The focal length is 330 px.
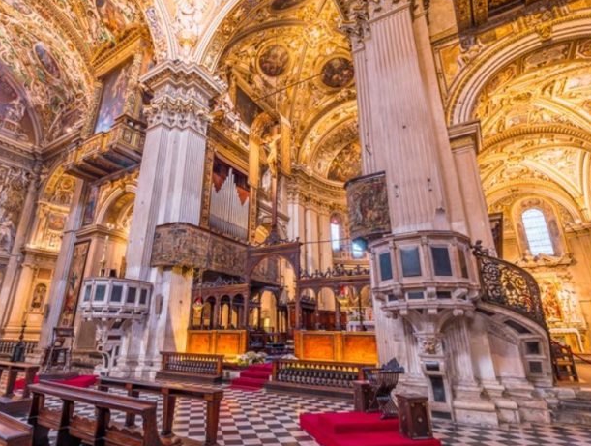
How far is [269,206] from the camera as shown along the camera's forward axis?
591 inches

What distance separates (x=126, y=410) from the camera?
7.81 feet

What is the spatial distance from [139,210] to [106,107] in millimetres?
6265

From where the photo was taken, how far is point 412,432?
3489 millimetres

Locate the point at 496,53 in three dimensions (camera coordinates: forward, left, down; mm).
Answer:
(6990, -4168, -3534)

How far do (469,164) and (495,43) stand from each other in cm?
288

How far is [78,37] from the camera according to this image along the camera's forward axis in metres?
13.9

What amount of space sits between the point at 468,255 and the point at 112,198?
12895 mm

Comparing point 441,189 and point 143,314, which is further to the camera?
point 143,314

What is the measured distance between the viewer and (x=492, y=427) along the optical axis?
4467mm

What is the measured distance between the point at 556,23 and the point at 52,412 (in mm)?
10188

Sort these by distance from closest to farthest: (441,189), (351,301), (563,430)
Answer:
(563,430)
(441,189)
(351,301)

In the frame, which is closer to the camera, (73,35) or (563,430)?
(563,430)

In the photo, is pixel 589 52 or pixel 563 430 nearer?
pixel 563 430

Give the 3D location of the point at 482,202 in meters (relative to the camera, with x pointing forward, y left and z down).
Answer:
(6.13, -3.38, -0.37)

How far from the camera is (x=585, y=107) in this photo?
10.4 meters

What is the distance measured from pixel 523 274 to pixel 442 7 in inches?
238

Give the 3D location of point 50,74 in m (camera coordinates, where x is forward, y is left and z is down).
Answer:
(16.18, 12.73, -7.73)

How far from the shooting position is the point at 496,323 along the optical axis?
5.17 meters

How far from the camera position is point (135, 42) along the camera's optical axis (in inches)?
494

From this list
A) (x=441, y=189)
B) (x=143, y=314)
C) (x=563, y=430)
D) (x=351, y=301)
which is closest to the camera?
(x=563, y=430)

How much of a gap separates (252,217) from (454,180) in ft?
28.6

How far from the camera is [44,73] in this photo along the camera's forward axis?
16.2m
